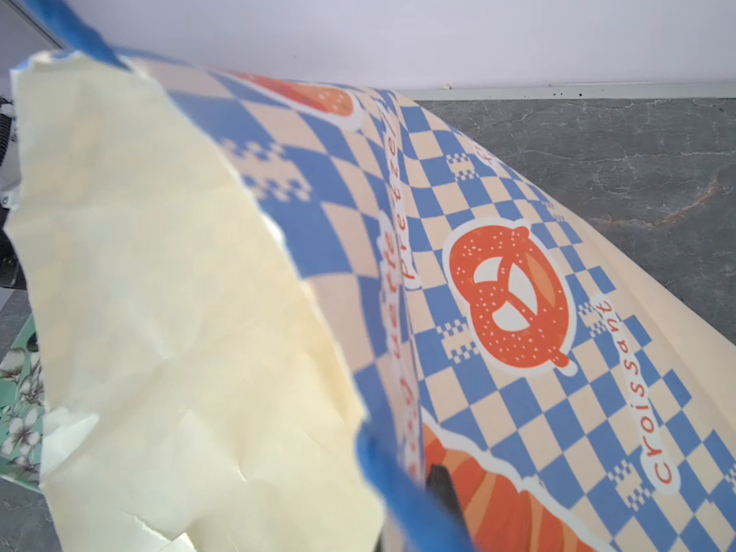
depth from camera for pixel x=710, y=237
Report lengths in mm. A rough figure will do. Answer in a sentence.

Pixel x=710, y=237 sits about 325 millimeters away.

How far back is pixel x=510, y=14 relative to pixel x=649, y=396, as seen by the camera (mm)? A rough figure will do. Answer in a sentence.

It's 255 millimeters farther away.

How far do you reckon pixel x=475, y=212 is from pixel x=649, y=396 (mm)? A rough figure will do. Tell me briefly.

Straight line: 109 millimeters.

